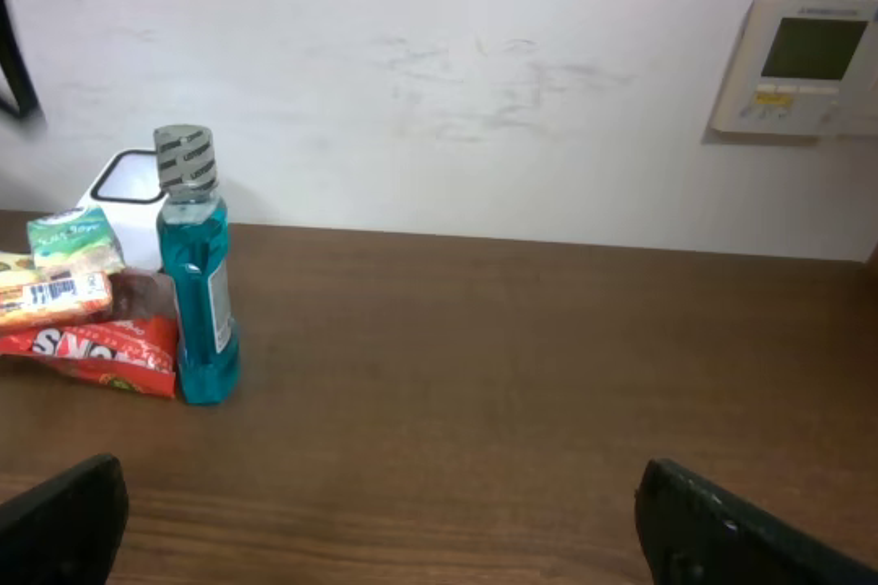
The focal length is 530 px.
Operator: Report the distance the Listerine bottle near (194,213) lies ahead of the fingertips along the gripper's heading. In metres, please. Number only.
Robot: 0.220
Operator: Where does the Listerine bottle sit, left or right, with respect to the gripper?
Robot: left
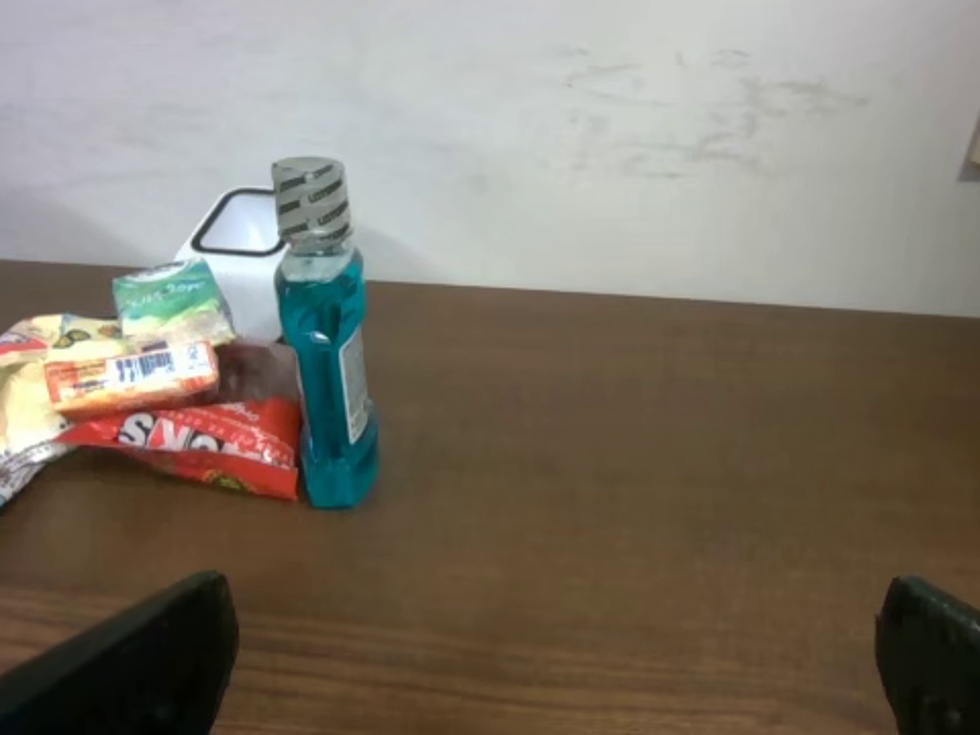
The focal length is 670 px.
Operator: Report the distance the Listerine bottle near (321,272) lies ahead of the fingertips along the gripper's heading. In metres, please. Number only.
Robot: 0.219
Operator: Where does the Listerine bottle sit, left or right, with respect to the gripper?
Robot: left
